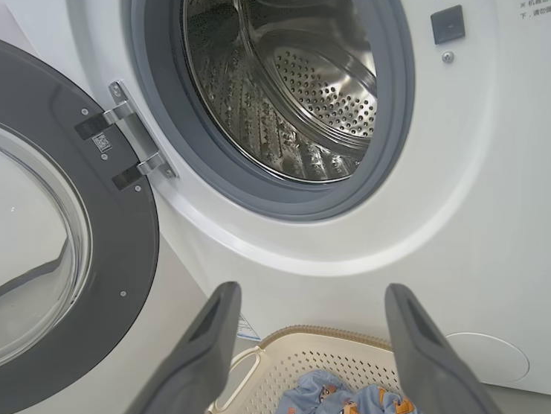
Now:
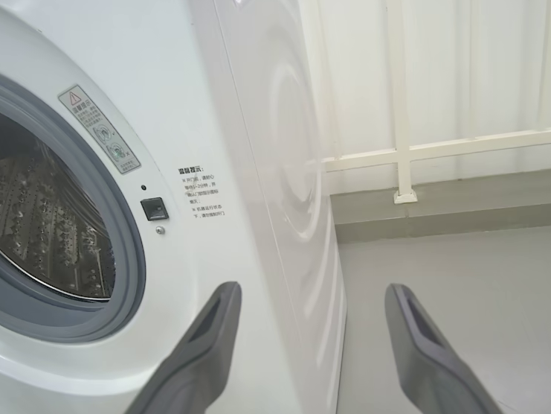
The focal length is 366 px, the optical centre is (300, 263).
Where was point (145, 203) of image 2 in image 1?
[436, 18]
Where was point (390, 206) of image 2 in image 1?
out of view
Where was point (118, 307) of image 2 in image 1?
[368, 173]
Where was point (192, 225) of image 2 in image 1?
[512, 33]
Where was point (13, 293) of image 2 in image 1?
[244, 174]
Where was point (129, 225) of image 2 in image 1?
[405, 58]
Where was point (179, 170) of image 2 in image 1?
out of view
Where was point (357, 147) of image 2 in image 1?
out of view
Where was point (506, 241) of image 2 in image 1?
out of view
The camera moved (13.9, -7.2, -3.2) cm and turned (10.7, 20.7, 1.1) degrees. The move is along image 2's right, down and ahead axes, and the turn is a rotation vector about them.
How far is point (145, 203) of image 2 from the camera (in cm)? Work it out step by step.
Match in image 1: (436, 18)
Lens distortion: small
Without the rotation = (436, 18) rotated by (-10.7, -20.7, -1.1) degrees = (288, 117)
Parallax in x = 288 − 145 = 143 px
Pixels from centre = 288 − 300 = -12 px
Depth = (focal length × move right − pixels from centre × move ahead) / parallax = (366 × 13.9 − (-12) × (-3.2)) / 143 = (5087.4 − 38.4) / 143 = 5049 / 143 = 35.3 cm
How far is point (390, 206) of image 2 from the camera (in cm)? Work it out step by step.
Match in image 1: out of view, so can't triangulate
Depth by eye ≈ 121.5 cm
